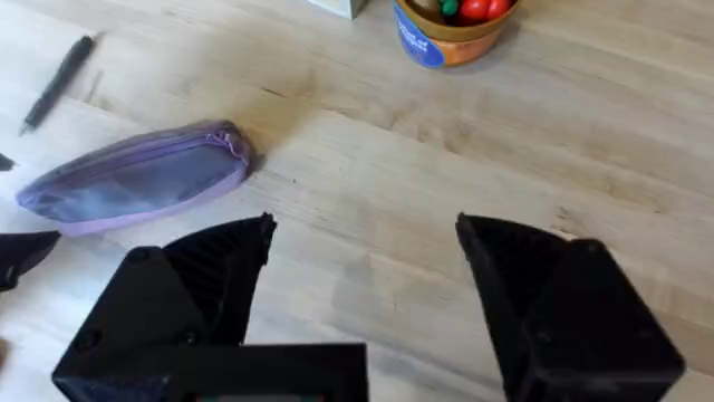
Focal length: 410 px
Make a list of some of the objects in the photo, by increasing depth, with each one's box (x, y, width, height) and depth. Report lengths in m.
1. brown bowl: [396, 0, 127, 42], 0.403 m
2. purple pencil case: [17, 121, 237, 115], 0.415 m
3. black pen: [20, 36, 75, 99], 0.510 m

